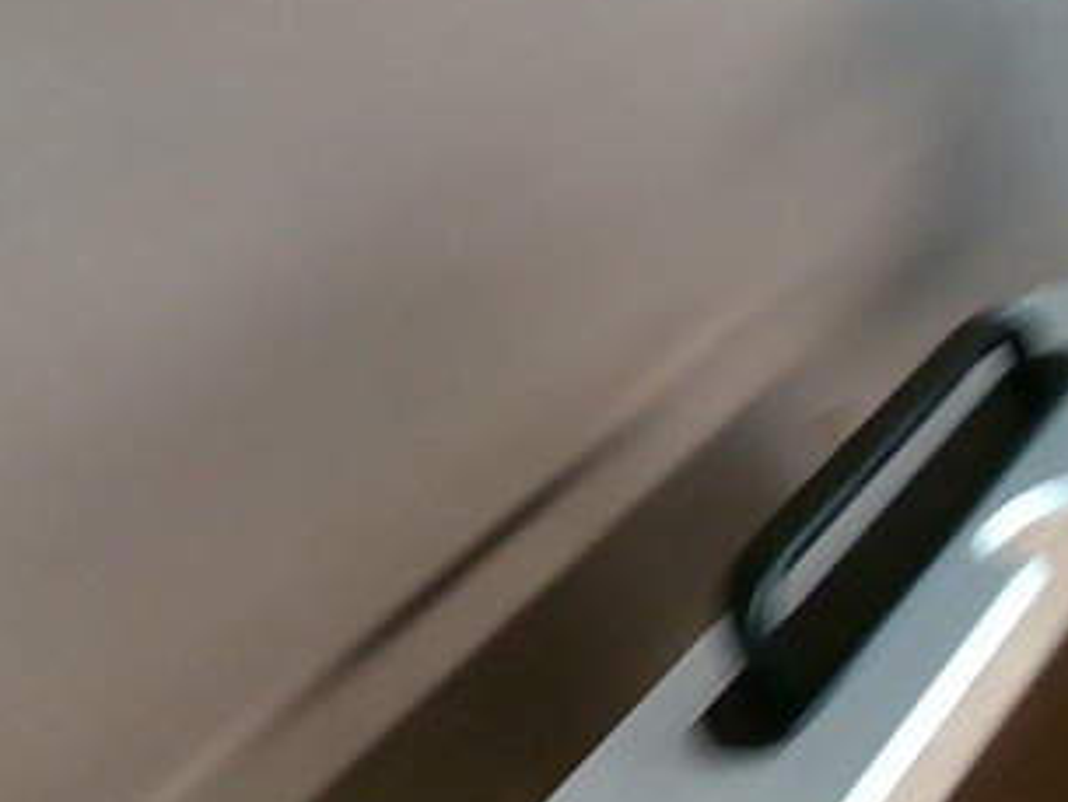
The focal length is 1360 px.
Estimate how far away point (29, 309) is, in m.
0.374
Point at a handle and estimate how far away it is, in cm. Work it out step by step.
Pixel: (800, 653)
Endpoints: (814, 477), (923, 565)
Apparent span = √((923 − 814)² + (565 − 477)²) = 140 px
Actual span ≈ 3.8 cm
Distance = focal length × actual span / apparent span = 1360 × 3.8 / 140 = 36.9 cm
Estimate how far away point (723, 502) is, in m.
0.561
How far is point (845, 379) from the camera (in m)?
0.618
